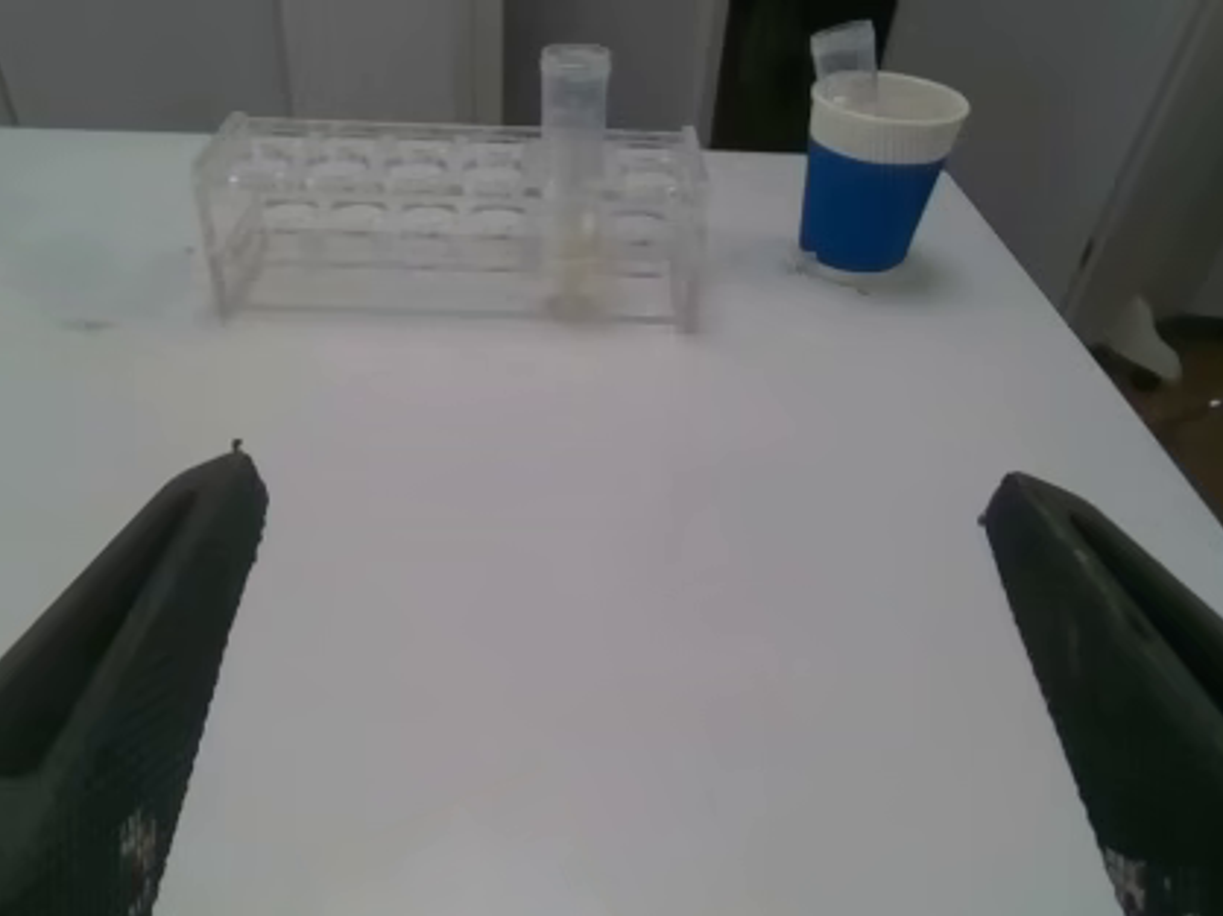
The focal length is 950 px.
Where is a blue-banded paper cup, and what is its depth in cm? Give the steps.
Location: (882, 144)
Opposite edges: (873, 271), (893, 75)
Span in the image = √((893 − 873)² + (271 − 75)²) = 197 px
True span ≈ 10.3 cm
Distance from the camera = focal length × true span / span in the image = 950 × 10.3 / 197 = 49.7 cm
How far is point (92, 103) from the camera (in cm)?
133.6
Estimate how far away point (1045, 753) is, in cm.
29.4
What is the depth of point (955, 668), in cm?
31.9
